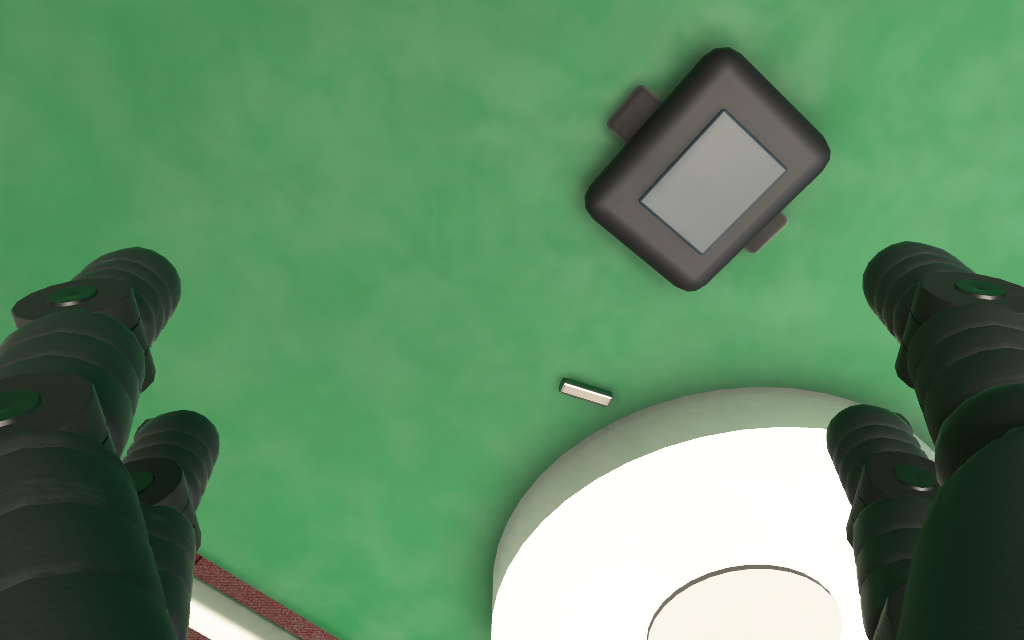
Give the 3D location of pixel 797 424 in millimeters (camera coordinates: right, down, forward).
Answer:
(134, 49, 310)

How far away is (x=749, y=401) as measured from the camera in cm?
32.8

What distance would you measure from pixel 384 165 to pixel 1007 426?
25.6 centimetres

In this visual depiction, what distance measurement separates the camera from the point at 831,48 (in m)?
0.268

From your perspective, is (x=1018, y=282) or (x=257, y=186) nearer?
(x=257, y=186)

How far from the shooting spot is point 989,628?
0.048 meters

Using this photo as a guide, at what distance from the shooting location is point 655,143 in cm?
26.4

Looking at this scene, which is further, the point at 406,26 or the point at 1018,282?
the point at 1018,282

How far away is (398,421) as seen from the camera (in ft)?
1.143

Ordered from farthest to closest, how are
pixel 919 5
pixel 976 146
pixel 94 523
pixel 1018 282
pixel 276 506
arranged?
pixel 276 506, pixel 1018 282, pixel 976 146, pixel 919 5, pixel 94 523

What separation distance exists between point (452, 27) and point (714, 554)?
28.2cm

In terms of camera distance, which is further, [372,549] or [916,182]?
[372,549]

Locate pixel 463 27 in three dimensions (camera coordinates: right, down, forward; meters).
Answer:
(-0.019, -0.117, 0.265)

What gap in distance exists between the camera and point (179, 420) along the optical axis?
13.7 centimetres

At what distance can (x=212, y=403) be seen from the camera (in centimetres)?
34.3

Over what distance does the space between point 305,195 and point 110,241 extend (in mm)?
95

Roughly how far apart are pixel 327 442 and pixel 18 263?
0.547ft

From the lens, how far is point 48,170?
0.290 m

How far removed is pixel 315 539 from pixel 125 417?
32.5 cm

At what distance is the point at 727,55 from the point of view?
0.828 ft

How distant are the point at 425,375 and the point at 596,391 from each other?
8.7cm

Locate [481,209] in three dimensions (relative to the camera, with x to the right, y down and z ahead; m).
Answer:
(-0.014, -0.050, 0.298)

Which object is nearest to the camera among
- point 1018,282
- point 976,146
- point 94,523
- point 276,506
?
point 94,523
